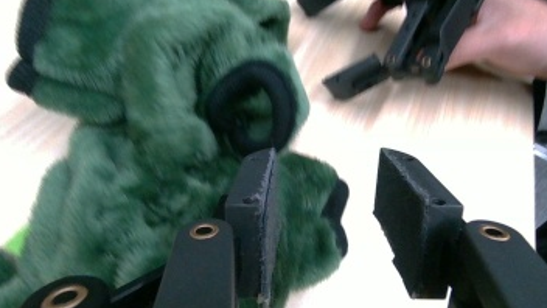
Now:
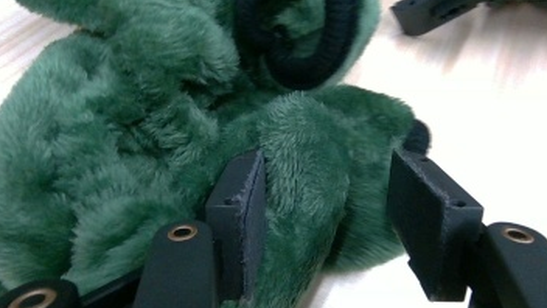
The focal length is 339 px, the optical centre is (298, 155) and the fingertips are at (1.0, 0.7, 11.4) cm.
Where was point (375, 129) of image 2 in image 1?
[309, 185]
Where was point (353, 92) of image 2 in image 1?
[294, 158]
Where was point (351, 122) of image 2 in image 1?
[294, 179]
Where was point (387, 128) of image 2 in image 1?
[318, 184]
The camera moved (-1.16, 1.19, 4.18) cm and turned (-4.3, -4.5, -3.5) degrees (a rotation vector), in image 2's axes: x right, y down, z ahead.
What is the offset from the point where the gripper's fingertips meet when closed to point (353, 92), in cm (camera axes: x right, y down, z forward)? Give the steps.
Match in image 1: (294, 158)
Lens distortion: small
Corrected for the turn = (294, 158) rotated by (4.3, 4.5, 3.5) degrees = (321, 133)
Parallax in y = 133 - 92 = 41 px
Pixels from centre = 133 - 155 = -22 px
Depth = (focal length * move down - pixels from centre * move ahead) / parallax = (339 * 1.19 - (-22) * 4.18) / 41 = (403.41 - (-91.96)) / 41 = 495.37 / 41 = 12.1 cm
Right of the camera = (x - centre x) * depth / focal length = (353 - 298) * 12.1 / 339 = 2.0 cm
Down from the camera = (y - centre y) * depth / focal length = (92 - 155) * 12.1 / 339 = -2.2 cm
Offset = (right, down, depth) - fingertips = (2.0, -2.2, 12.1) - (1.0, 0.7, 11.4) = (1.0, -2.9, 0.7) cm
Between the fingers? no
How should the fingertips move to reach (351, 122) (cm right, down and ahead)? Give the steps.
Match in image 1: (294, 179)
Lens distortion: small
Corrected for the turn = (294, 179) rotated by (4.3, 4.5, 3.5) degrees = (320, 154)
Parallax in y = 154 - 122 = 32 px
Pixels from centre = 154 - 155 = -1 px
Depth = (focal length * move down - pixels from centre * move ahead) / parallax = (339 * 1.19 - (-1) * 4.18) / 32 = (403.41 - (-4.18)) / 32 = 407.59 / 32 = 12.7 cm
Right of the camera = (x - centre x) * depth / focal length = (351 - 298) * 12.7 / 339 = 2.0 cm
Down from the camera = (y - centre y) * depth / focal length = (122 - 155) * 12.7 / 339 = -1.2 cm
Offset = (right, down, depth) - fingertips = (2.0, -1.2, 12.7) - (1.0, 0.7, 11.4) = (1.0, -1.9, 1.3) cm
Between the fingers? no
